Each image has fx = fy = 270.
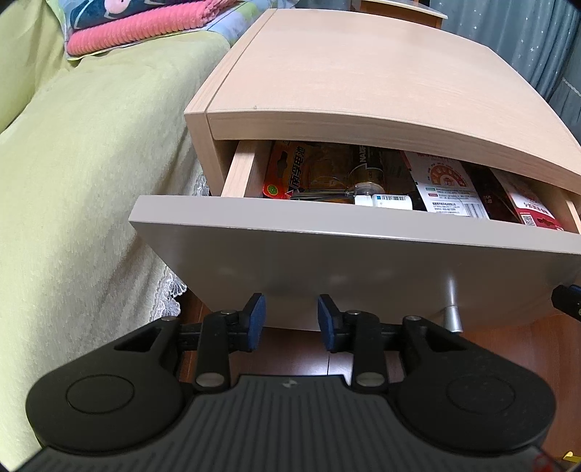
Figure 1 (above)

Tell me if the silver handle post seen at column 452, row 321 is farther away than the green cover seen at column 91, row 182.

No.

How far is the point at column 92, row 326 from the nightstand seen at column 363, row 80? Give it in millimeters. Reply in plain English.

The distance separating the point at column 92, row 326 and the nightstand seen at column 363, row 80 is roughly 354 millimetres.

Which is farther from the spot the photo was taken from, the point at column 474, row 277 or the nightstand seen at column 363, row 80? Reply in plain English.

Between the point at column 474, row 277 and the nightstand seen at column 363, row 80, the greater distance from the camera belongs to the nightstand seen at column 363, row 80.

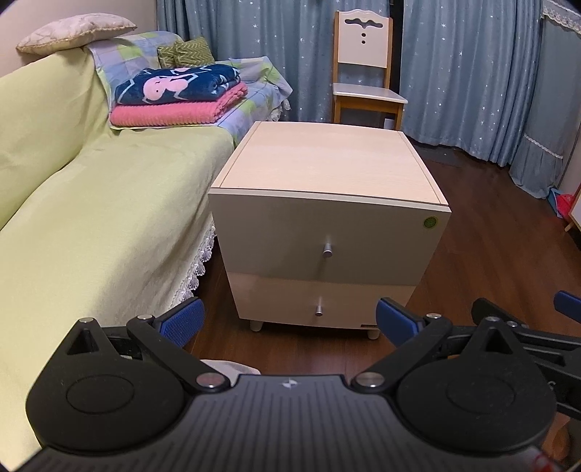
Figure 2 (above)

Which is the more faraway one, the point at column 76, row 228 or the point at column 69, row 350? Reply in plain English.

Comparing the point at column 69, row 350 and the point at column 76, row 228, the more distant object is the point at column 76, row 228.

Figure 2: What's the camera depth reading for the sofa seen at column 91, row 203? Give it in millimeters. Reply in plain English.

The depth of the sofa seen at column 91, row 203 is 574 millimetres.

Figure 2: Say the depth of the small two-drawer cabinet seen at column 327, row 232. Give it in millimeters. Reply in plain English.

The camera is separated from the small two-drawer cabinet seen at column 327, row 232 by 477 millimetres.

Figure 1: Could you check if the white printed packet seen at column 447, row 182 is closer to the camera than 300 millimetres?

Yes.

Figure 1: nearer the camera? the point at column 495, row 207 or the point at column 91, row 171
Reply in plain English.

Of the point at column 495, row 207 and the point at column 91, row 171, nearest the camera position is the point at column 495, row 207.

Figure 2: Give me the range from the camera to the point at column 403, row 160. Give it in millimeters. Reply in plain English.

The camera sees the point at column 403, row 160 at a depth of 546 millimetres.

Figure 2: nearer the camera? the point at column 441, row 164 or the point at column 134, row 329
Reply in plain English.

Between the point at column 441, row 164 and the point at column 134, row 329, the one closer to the camera is the point at column 134, row 329.

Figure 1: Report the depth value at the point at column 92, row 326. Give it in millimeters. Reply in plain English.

The camera sees the point at column 92, row 326 at a depth of 233 millimetres.

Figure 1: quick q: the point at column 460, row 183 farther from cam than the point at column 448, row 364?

Yes.

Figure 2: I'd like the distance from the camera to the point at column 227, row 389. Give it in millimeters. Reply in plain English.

The range from the camera to the point at column 227, row 389 is 60 millimetres.

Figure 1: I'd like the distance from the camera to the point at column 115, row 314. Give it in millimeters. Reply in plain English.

The point at column 115, row 314 has a depth from the camera of 278 millimetres.

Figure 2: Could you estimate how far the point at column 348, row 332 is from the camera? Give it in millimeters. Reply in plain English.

The point at column 348, row 332 sits 761 millimetres from the camera.

